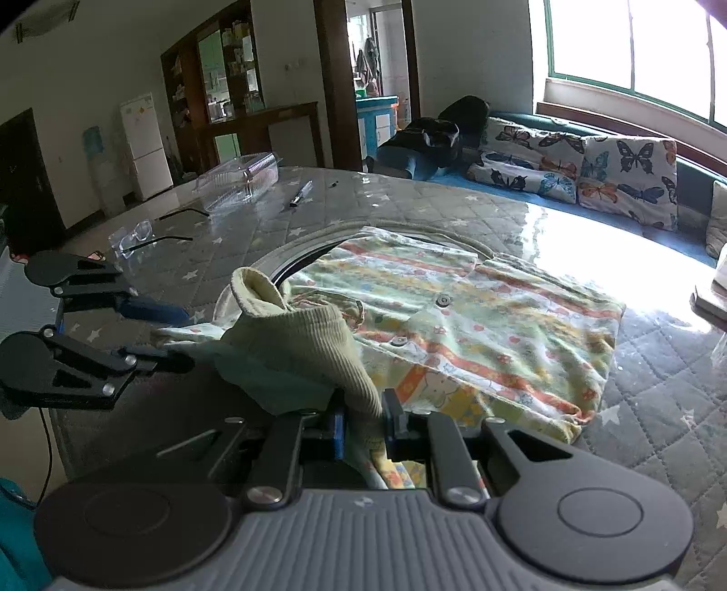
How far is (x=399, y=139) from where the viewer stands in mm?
1442

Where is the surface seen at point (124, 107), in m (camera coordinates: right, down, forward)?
(-2.921, -2.539, 2.712)

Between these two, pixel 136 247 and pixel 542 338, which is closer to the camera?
pixel 542 338

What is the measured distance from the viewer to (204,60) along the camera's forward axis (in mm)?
3110

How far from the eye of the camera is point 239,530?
0.046 m

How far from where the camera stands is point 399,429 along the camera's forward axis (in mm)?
99

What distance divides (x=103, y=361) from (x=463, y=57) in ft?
7.427

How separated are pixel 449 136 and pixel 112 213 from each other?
14.337 feet

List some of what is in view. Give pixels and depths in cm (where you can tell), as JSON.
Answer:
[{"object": "pen", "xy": [301, 193], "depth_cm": 58.3}, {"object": "clear plastic box", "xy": [238, 180]}, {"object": "safety glasses", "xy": [136, 234]}, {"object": "shirt", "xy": [459, 328], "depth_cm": 28.4}, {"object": "pale ribbed cuff", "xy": [300, 337]}, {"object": "bench", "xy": [400, 200], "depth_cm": 53.3}]

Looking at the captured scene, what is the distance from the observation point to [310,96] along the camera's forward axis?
2.355 meters

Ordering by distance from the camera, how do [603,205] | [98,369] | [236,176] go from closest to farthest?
[98,369]
[236,176]
[603,205]

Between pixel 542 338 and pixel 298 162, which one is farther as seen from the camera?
pixel 298 162

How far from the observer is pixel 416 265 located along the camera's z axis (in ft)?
1.219

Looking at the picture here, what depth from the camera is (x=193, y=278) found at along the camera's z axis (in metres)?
0.397

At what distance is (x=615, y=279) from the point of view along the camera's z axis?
318 millimetres

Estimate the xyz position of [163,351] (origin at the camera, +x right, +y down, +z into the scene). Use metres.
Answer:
(-0.138, 0.024, 0.201)

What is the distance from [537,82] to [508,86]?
0.760ft

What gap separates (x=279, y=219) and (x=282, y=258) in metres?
0.138
